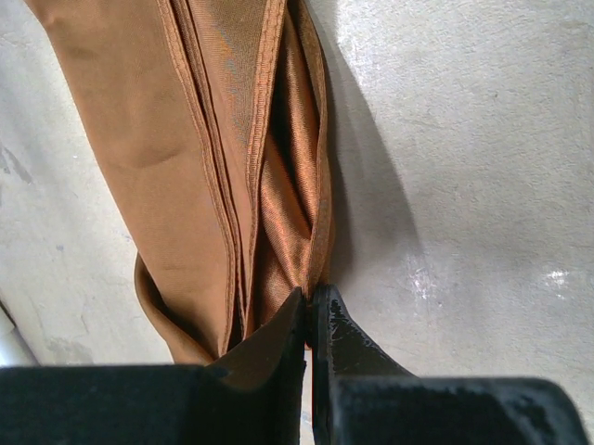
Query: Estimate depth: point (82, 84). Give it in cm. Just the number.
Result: 22.7
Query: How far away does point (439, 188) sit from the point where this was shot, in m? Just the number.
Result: 0.148
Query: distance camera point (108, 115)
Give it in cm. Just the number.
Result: 22.4
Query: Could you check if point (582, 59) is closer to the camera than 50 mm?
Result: no
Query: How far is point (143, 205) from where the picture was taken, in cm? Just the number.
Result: 23.2
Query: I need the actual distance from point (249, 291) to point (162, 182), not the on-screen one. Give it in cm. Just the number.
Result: 7.8
